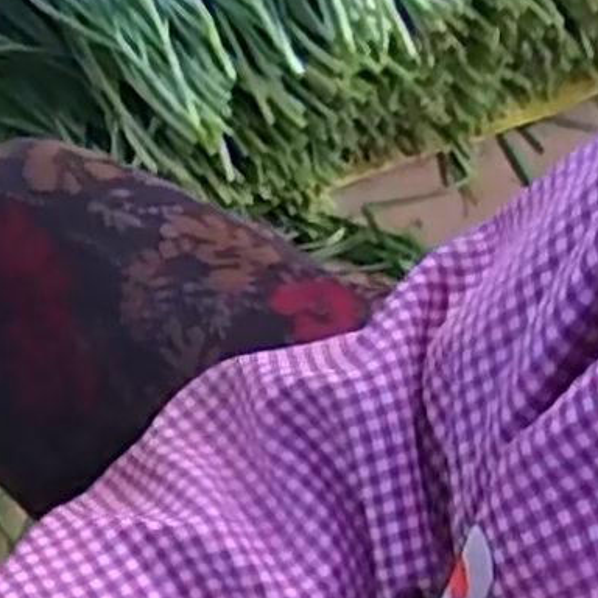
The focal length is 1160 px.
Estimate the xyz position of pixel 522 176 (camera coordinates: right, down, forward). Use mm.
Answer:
(168, -93, 916)

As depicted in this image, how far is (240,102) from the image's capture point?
782mm

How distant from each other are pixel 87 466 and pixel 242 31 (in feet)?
1.38

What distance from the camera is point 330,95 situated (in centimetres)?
78.9

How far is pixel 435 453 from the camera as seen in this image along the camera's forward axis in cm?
37.2

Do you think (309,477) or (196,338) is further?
(196,338)

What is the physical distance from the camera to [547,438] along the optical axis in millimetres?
284

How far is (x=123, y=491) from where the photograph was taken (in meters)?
0.40

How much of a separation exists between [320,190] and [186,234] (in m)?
0.42

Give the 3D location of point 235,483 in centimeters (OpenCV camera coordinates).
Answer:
(-2.1, 6.2, 38.5)

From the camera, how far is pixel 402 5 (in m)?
0.79

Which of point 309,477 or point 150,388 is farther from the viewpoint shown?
point 150,388

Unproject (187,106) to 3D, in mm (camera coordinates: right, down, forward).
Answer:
(-74, -127, 765)

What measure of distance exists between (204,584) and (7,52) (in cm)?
59.2

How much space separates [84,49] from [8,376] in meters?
0.42

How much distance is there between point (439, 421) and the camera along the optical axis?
37.4 centimetres

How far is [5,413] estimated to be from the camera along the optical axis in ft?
1.47

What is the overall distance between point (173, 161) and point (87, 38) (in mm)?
112

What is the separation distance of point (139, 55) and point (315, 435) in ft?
1.50

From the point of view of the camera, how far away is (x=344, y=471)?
37.8 centimetres
